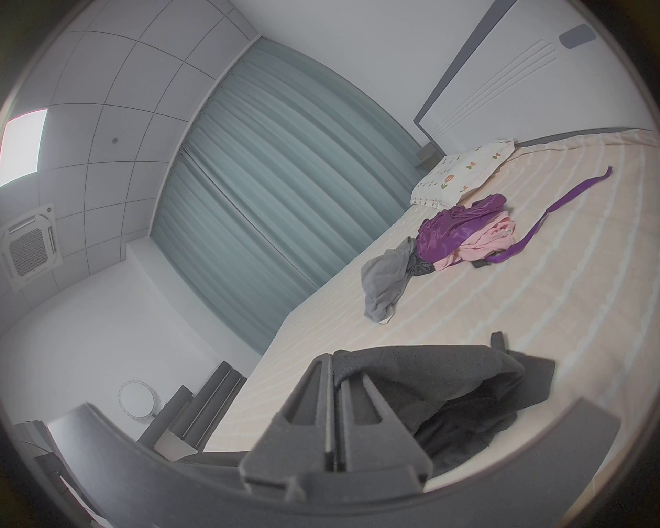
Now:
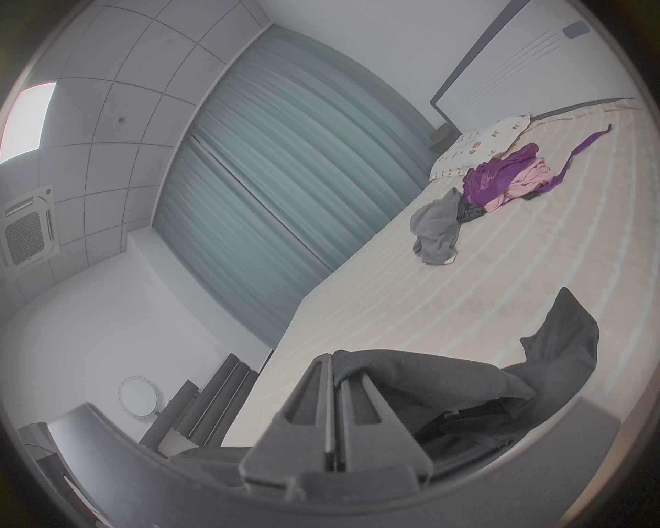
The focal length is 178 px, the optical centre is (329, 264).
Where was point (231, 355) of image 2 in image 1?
[224, 362]
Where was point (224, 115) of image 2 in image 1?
[215, 133]
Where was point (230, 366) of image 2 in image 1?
[222, 373]
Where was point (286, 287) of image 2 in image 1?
[275, 301]
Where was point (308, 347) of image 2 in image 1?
[277, 371]
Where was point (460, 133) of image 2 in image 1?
[444, 154]
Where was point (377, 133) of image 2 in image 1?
[361, 152]
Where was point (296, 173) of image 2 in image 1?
[282, 193]
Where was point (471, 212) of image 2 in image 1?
[419, 267]
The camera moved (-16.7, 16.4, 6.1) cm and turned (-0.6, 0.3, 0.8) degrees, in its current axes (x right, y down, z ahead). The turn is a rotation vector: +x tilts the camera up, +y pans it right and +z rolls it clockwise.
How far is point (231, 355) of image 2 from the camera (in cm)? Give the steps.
Match in image 1: (224, 362)
Lens distortion: too large to triangulate
Estimated depth: about 203.7 cm
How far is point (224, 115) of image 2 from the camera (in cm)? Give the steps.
Match in image 1: (215, 133)
Lens distortion: too large to triangulate
Estimated depth: about 141.9 cm
